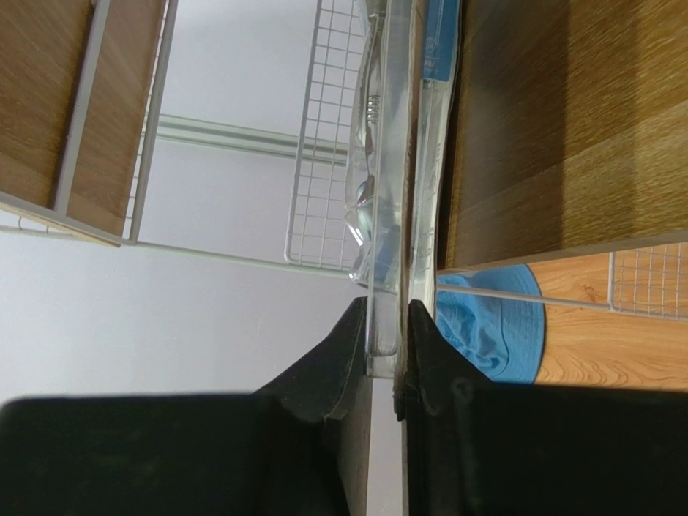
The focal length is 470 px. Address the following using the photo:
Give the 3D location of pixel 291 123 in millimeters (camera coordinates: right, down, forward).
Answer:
(-86, -228, 808)

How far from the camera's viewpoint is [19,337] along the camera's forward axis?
0.726 m

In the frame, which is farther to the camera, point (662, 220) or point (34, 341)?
point (34, 341)

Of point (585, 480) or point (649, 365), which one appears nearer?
point (585, 480)

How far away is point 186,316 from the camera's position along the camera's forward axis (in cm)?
75.8

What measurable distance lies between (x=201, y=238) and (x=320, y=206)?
196mm

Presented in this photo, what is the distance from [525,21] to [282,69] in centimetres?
58.7

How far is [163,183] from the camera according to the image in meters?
0.775

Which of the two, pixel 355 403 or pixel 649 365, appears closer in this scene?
pixel 355 403

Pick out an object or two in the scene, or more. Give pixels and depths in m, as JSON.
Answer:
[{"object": "blue hat", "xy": [494, 325], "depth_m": 0.583}]

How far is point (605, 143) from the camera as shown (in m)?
0.099

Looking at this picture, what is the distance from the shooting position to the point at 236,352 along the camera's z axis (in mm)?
762

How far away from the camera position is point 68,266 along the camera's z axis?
2.444ft

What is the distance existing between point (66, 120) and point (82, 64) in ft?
0.109

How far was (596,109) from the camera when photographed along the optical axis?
0.103 m

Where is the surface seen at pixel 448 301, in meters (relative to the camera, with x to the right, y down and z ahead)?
(0.145, 0.061, 0.641)

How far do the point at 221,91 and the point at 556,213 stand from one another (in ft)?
2.310

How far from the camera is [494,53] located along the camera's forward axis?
0.548ft
